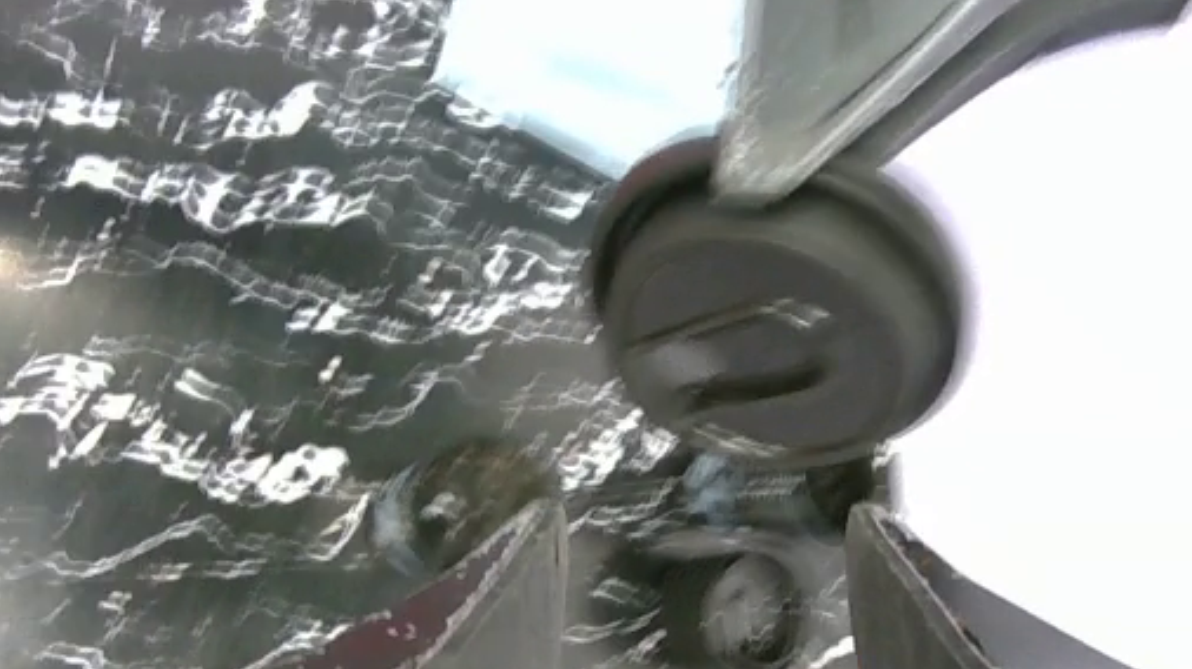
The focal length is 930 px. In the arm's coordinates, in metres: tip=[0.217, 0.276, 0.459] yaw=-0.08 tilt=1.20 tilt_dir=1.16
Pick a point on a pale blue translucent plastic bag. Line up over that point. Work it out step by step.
Pale blue translucent plastic bag: pixel (594, 20)
Going straight down, the gripper lands at: (175, 575)
Error right in the image ≈ 0.149 m
Error up in the image ≈ 0.308 m
Image right, in the arm's axes = (cos(yaw), sin(yaw)) = (cos(-0.08), sin(-0.08)) = (0.997, -0.080)
Image up, in the arm's axes = (-sin(yaw), cos(yaw)) = (0.080, 0.997)
Move = error right × image right + error up × image up = 0.149 × (0.997, -0.080) + 0.308 × (0.080, 0.997) = (0.173, 0.295) m
New position = tip + move = (0.217, 0.276) + (0.173, 0.295) = (0.390, 0.571) m
Length of the move = √(0.173² + 0.295²) = 0.342 m
Lined up already (within 0.02 m)? 0.342 ≥ 0.02, so no
